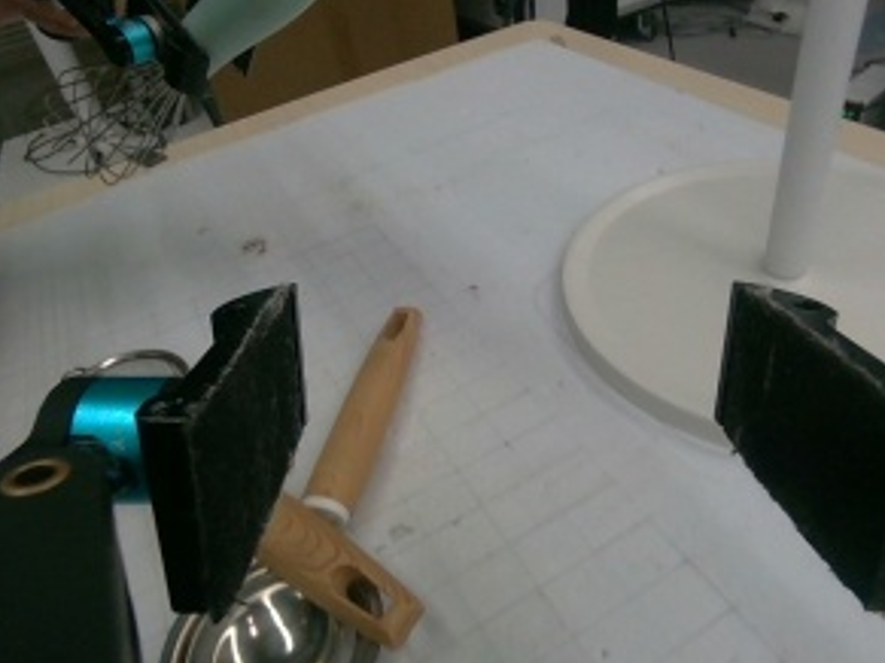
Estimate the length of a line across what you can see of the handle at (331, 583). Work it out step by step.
Real span ≈ 2.1 cm
Opposite edges: (316, 604), (358, 548)
Span in pixels = √((358 − 316)² + (604 − 548)²) = 70 px
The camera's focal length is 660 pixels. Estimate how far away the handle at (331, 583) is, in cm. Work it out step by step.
Distance from the camera = focal length × real span / span in pixels = 660 × 2.1 / 70 = 19.8 cm
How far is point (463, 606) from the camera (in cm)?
22.4
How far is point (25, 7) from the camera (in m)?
0.268
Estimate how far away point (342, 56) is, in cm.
186.8
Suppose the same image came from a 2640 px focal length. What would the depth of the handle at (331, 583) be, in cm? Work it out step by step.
Distance from the camera = focal length × real span / span in pixels = 2640 × 2.1 / 70 = 79.2 cm
